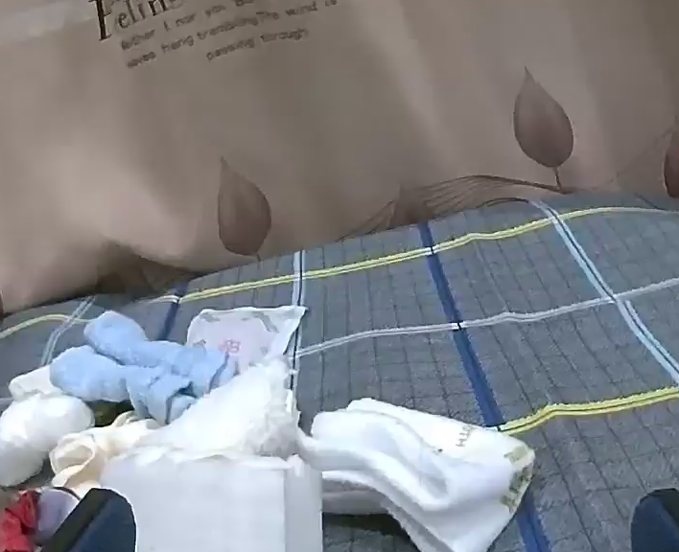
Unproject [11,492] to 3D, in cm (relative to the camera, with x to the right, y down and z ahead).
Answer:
(-18.8, 11.7, 28.1)

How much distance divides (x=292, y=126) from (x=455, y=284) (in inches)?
7.12

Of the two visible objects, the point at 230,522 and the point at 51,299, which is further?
the point at 51,299

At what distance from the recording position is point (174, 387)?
276 millimetres

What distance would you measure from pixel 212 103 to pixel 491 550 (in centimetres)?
38.2

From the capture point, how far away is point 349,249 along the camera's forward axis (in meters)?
0.485

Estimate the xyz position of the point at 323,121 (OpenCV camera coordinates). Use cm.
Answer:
(-1.4, -12.4, 46.2)

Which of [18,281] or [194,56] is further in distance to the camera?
[18,281]

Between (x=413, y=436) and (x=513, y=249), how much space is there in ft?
0.857

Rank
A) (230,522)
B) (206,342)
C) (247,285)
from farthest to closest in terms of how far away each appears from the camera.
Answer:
(247,285) → (206,342) → (230,522)

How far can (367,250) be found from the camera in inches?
18.85

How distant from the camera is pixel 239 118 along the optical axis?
1.499 feet

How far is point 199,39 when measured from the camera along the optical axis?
41.9 centimetres

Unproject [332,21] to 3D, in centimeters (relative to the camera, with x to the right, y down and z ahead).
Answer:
(-0.8, -18.8, 40.8)

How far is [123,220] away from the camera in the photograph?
0.489 m

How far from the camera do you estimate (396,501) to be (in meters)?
0.188

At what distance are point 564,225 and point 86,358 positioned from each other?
0.353 metres

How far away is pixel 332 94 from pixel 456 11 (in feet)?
0.414

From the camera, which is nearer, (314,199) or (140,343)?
(140,343)

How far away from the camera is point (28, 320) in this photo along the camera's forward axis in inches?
19.48

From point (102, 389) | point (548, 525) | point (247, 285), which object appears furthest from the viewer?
point (247, 285)

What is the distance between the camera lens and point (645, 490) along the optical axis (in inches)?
7.80

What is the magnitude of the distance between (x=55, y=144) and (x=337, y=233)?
10.50 inches
